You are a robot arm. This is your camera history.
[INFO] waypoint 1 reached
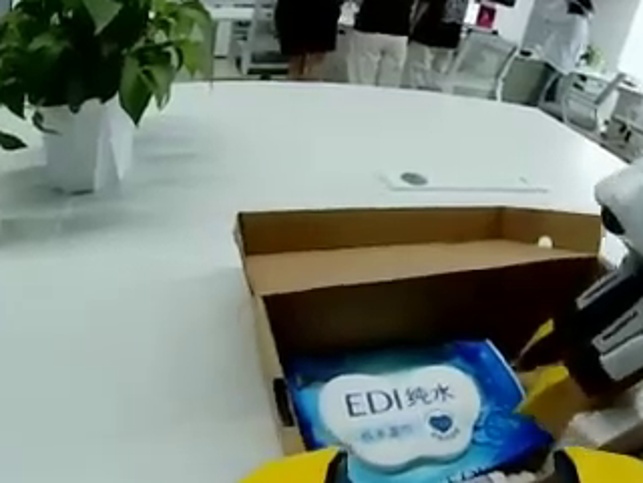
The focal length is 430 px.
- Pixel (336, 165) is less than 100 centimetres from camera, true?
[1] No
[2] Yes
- 2
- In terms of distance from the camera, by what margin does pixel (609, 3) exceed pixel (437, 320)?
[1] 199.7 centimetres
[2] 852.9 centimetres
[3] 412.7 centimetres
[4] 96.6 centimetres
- 3
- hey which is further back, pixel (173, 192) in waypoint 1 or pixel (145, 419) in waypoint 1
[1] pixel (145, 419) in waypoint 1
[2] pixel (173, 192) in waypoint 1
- 2
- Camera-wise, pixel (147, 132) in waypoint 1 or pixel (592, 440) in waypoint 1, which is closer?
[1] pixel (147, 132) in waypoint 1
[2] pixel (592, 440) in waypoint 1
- 2
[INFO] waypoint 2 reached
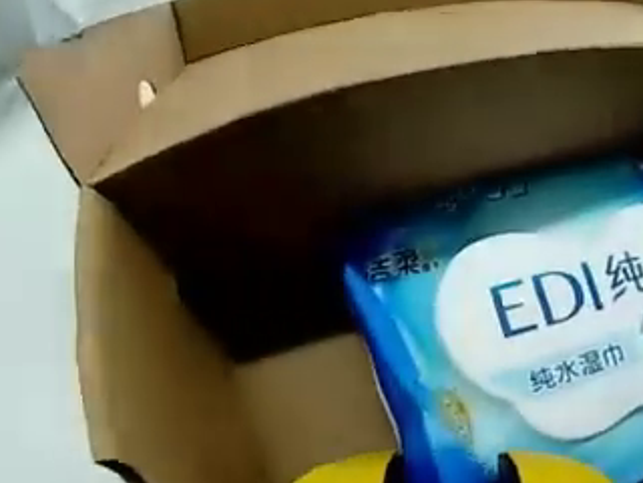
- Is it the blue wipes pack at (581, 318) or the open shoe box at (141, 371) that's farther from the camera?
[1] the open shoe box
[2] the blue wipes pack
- 2
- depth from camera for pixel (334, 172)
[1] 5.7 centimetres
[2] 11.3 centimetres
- 2
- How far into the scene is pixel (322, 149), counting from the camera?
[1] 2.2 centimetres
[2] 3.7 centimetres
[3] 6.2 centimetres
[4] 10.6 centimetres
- 4
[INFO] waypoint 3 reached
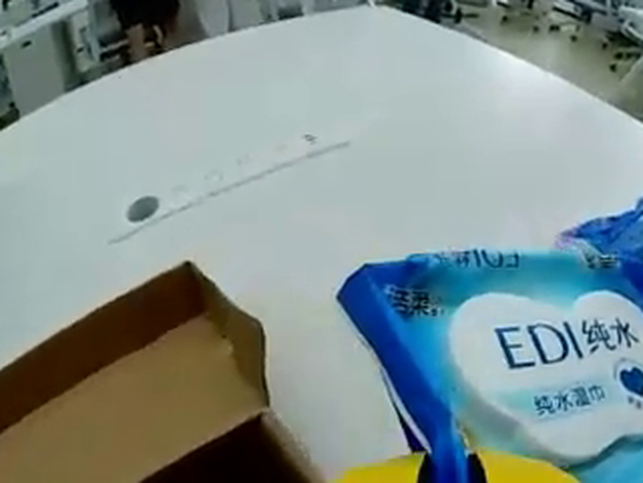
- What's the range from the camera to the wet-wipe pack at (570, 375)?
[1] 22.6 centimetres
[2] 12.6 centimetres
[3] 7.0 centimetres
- 2
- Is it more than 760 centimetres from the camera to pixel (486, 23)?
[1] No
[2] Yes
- 1
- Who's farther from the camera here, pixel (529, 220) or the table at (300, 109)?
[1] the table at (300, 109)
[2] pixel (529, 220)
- 1
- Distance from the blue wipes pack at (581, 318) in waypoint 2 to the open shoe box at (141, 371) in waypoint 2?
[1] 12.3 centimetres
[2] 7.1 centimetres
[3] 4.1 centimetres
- 1
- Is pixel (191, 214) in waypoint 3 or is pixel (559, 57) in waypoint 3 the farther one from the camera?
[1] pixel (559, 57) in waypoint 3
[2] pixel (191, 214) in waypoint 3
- 1
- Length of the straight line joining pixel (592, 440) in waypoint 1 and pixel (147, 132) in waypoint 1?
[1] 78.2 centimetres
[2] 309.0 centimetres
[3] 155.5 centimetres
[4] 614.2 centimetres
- 1
